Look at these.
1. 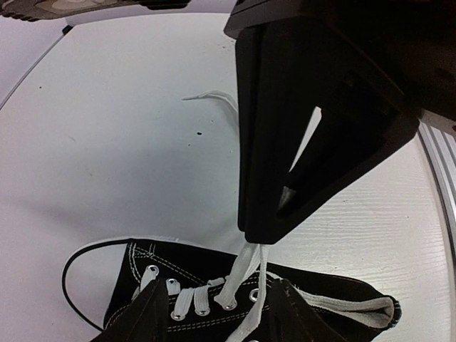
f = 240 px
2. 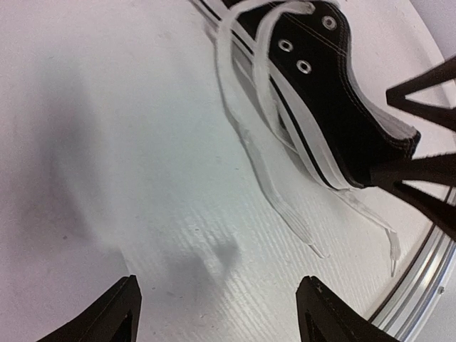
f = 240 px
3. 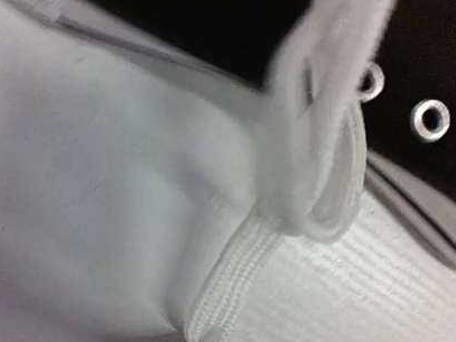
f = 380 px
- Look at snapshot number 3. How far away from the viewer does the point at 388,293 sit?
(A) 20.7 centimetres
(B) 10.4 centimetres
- (B) 10.4 centimetres
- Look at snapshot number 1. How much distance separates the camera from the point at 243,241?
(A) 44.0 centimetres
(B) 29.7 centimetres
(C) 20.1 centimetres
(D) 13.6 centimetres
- (C) 20.1 centimetres
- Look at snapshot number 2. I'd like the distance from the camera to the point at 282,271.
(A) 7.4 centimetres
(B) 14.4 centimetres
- (B) 14.4 centimetres
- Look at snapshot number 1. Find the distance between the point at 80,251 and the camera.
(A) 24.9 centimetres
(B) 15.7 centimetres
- (B) 15.7 centimetres
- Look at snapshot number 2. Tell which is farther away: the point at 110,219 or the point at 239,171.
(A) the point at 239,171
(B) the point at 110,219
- (A) the point at 239,171
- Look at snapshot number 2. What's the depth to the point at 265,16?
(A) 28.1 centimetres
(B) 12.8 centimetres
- (B) 12.8 centimetres
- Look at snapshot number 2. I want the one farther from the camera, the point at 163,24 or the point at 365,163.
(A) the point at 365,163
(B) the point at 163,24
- (B) the point at 163,24
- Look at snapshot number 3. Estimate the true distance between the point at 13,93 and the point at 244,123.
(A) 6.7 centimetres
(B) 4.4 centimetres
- (A) 6.7 centimetres
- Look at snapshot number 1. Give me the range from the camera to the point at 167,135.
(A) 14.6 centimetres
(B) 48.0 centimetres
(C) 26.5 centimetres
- (C) 26.5 centimetres
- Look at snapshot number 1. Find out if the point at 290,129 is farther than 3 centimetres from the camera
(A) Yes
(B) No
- (A) Yes
